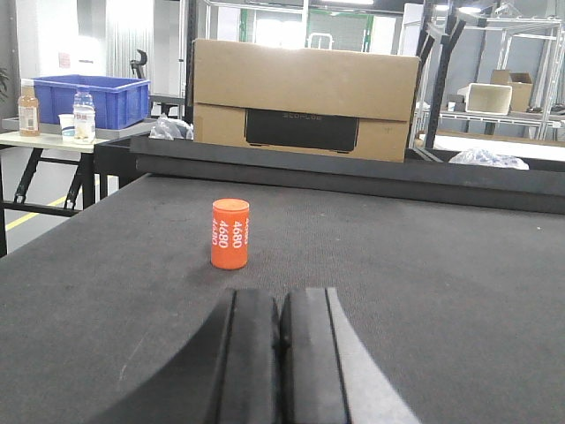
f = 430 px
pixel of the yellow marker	Not in the image.
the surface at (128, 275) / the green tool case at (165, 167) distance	No green tool case visible.
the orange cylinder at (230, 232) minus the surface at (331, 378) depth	44 cm.
